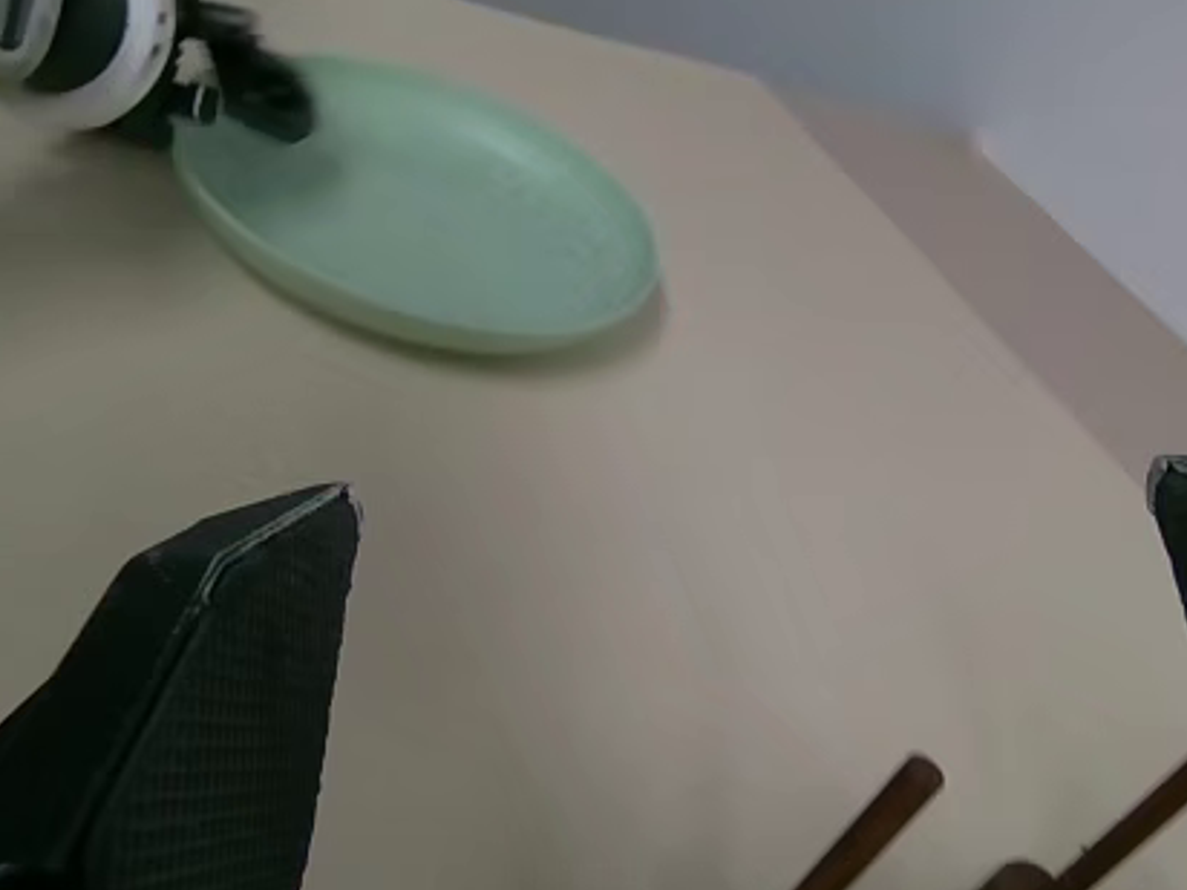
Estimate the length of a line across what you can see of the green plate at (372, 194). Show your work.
Real size: about 19.0 cm
Edge pixels: (183, 131), (651, 287)
Size in the image = sqrt((651 - 183)^2 + (287 - 131)^2) = 493 px
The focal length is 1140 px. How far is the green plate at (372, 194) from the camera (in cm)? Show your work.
Depth = focal length * real size / size in the image = 1140 * 19.0 / 493 = 43.9 cm
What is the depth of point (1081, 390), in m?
0.61
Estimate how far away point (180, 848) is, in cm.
6.6
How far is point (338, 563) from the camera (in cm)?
9.6
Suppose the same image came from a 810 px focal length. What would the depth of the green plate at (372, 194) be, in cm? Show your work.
Depth = focal length * real size / size in the image = 810 * 19.0 / 493 = 31.2 cm
